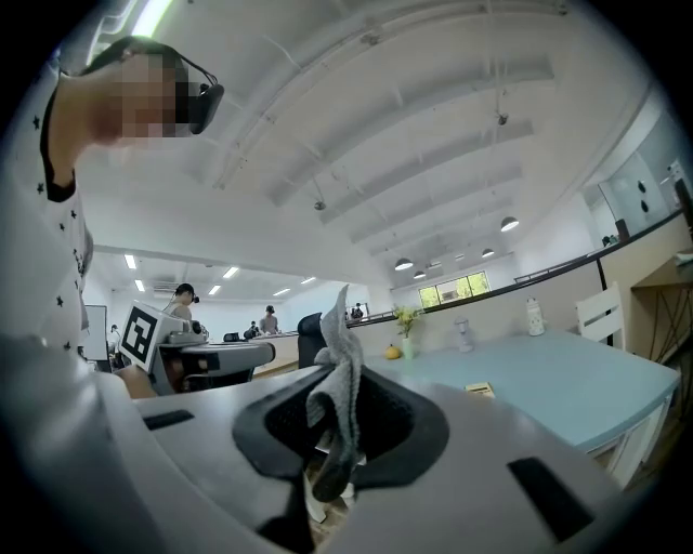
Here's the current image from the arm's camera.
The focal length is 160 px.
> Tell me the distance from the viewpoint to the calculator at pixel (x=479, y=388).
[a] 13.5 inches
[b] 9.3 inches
a
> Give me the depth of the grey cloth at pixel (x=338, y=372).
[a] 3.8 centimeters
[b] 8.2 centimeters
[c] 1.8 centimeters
b
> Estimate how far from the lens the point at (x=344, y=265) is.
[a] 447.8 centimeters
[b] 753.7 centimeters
a
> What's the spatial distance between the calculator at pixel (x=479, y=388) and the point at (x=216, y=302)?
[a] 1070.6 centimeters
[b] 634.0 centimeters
b
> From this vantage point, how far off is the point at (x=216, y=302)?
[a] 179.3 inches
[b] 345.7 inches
a
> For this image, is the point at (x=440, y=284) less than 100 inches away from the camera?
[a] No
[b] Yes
a
